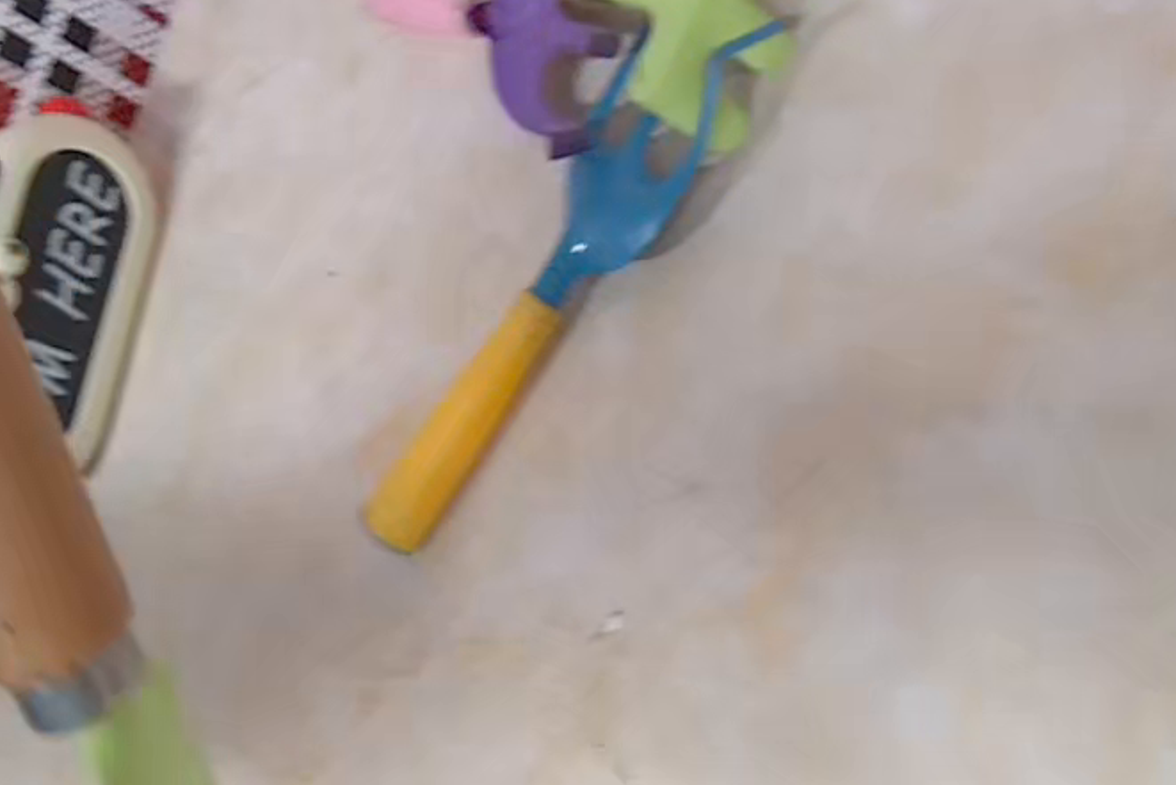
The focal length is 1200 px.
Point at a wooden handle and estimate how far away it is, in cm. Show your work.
Position in the image: (413, 493)
Endpoints: (384, 541), (543, 302)
Size in pixels = sqrt((543 - 384)^2 + (541 - 302)^2) = 287 px
True size: about 9.9 cm
Distance = focal length * true size / size in pixels = 1200 * 9.9 / 287 = 41.4 cm
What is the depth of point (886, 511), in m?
0.322
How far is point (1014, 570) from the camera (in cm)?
29.3
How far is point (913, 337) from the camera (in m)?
0.333
